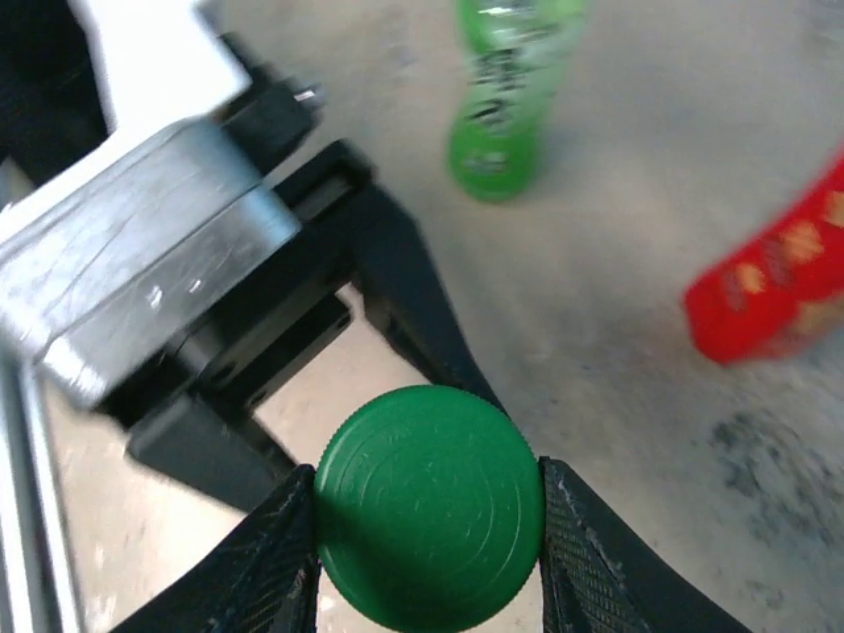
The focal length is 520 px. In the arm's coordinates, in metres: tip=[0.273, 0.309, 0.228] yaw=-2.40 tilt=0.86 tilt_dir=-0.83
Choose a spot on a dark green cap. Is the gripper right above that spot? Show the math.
Dark green cap: pixel (429, 521)
Where the gripper would land: (430, 489)
Error right in the picture ≈ 0.000 m
Error up in the picture ≈ -0.006 m
Picture right, in the arm's axes = (cos(yaw), sin(yaw)) = (cos(-2.40), sin(-2.40)) = (-0.737, -0.675)
Picture up, in the arm's axes = (-sin(yaw), cos(yaw)) = (0.675, -0.737)
Move = error right * picture right + error up * picture up = 0.000 * (-0.737, -0.675) + (-0.006) * (0.675, -0.737) = (-0.004, 0.004) m
Target = tip + move = (0.273, 0.309) + (-0.004, 0.004) = (0.269, 0.313) m
Length of the move = sqrt((-0.004)^2 + 0.004^2) = 0.006 m
Lined up (within 0.02 m)? 0.006 < 0.02, so yes
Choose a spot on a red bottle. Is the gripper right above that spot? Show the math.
Red bottle: pixel (777, 297)
Where the gripper would land: (430, 489)
Error right in the picture ≈ 0.173 m
Error up in the picture ≈ 0.097 m
Picture right, in the arm's axes = (cos(yaw), sin(yaw)) = (cos(-2.40), sin(-2.40)) = (-0.737, -0.675)
Picture up, in the arm's axes = (-sin(yaw), cos(yaw)) = (0.675, -0.737)
Move = error right * picture right + error up * picture up = 0.173 * (-0.737, -0.675) + 0.097 * (0.675, -0.737) = (-0.062, -0.188) m
Target = tip + move = (0.273, 0.309) + (-0.062, -0.188) = (0.211, 0.121) m
Length of the move = sqrt((-0.062)^2 + (-0.188)^2) = 0.198 m
Lined up (within 0.02 m)? 0.198 >= 0.02, so no
